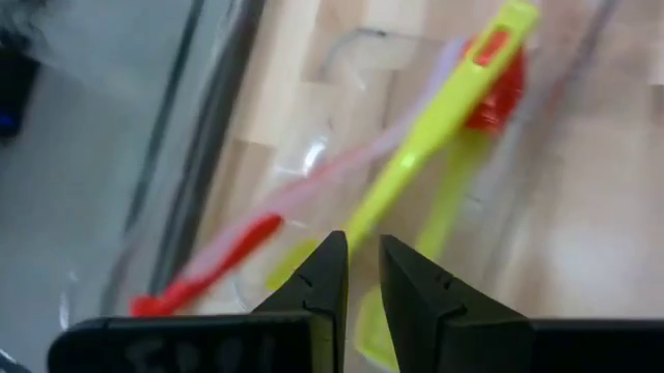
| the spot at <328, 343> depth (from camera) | 5.6 cm. |
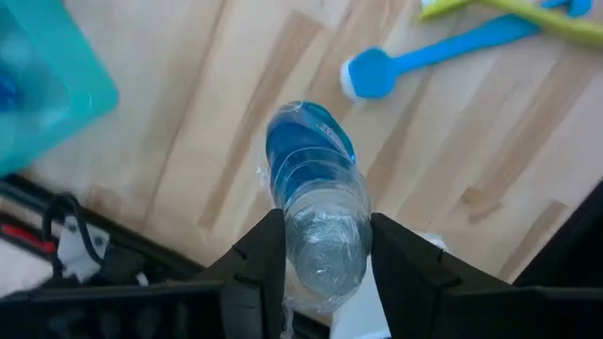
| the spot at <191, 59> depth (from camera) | 29.4 cm. |
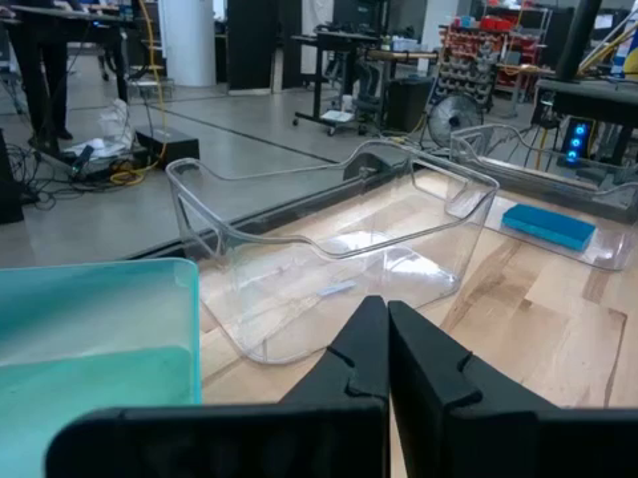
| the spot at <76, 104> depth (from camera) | 356.3 cm. |
